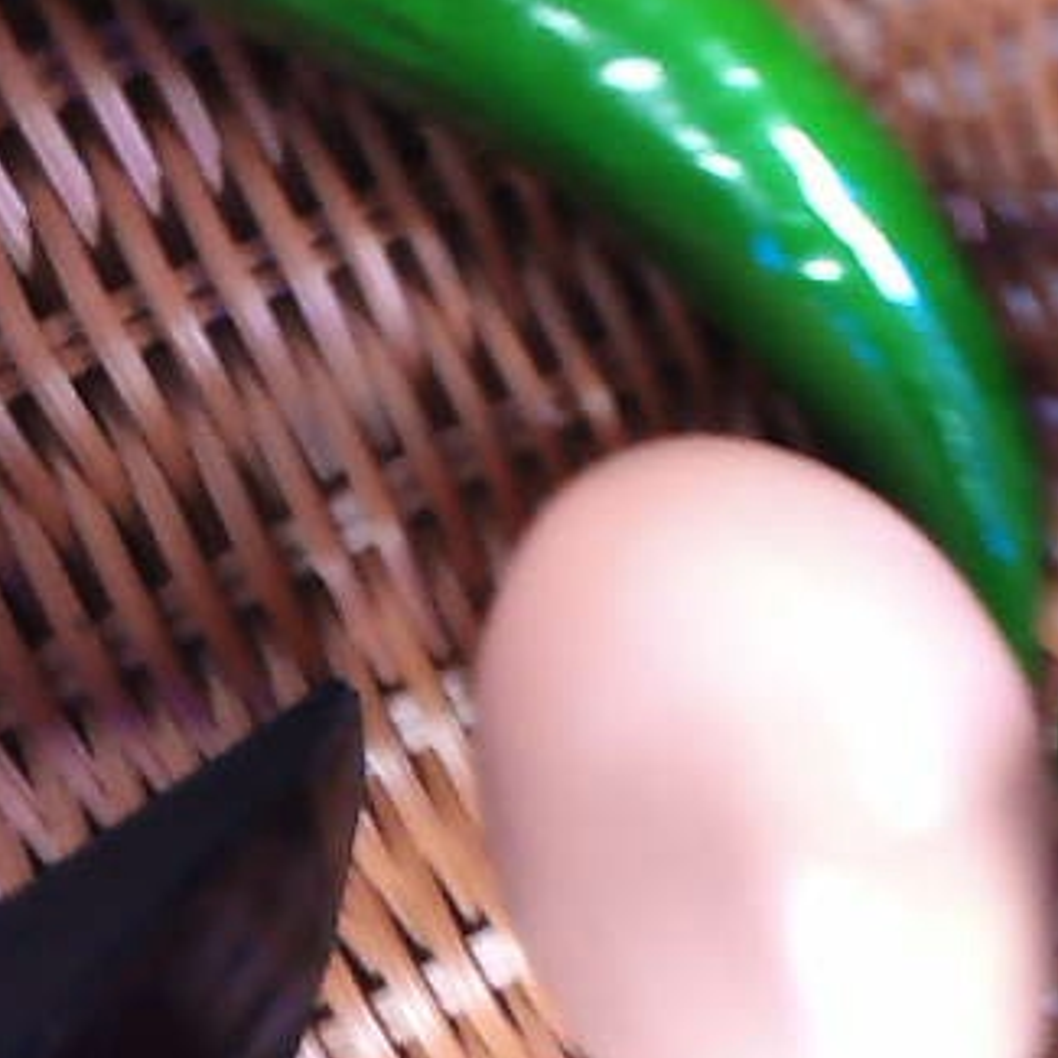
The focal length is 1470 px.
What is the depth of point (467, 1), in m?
0.101
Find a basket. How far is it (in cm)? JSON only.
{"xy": [125, 382], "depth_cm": 12.7}
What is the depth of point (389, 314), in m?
0.132
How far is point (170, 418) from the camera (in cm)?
12.8
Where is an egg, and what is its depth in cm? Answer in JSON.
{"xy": [763, 779], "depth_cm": 10.5}
